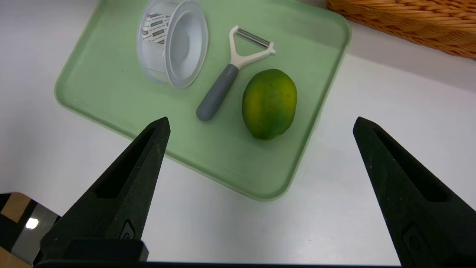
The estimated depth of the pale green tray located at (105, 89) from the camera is 36.6 centimeters.
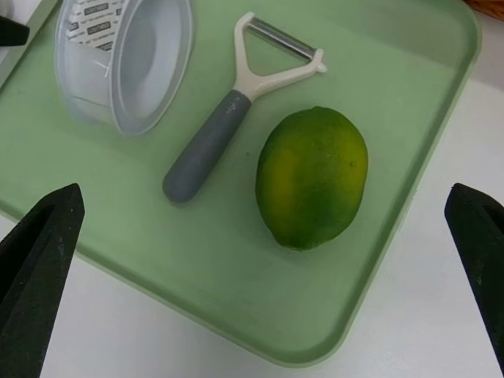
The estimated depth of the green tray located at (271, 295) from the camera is 31.3 centimeters.
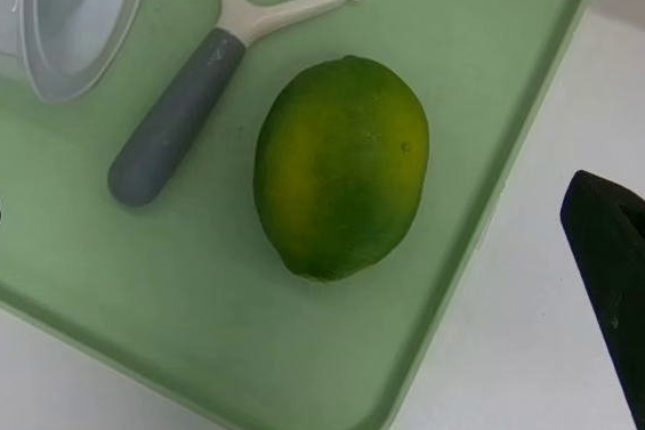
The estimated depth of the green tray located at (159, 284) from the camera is 32.2 centimeters.
